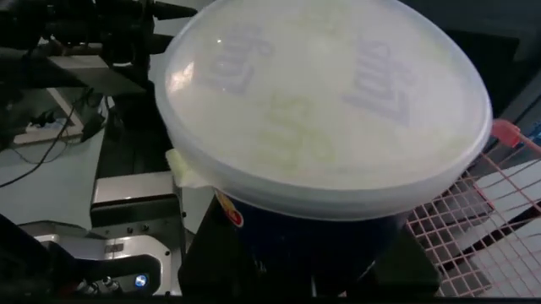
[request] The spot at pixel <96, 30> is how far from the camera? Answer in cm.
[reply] Looks like 41.7 cm.
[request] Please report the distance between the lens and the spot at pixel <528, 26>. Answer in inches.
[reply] The spot at pixel <528, 26> sits about 13.6 in away.
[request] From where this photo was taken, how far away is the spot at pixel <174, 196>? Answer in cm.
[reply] Estimated at 46.9 cm.
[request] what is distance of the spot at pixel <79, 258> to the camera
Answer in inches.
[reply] The camera is 15.4 in from the spot at pixel <79, 258>.
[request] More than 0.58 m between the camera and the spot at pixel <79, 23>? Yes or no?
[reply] No
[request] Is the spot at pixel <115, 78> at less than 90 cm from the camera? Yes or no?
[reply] Yes
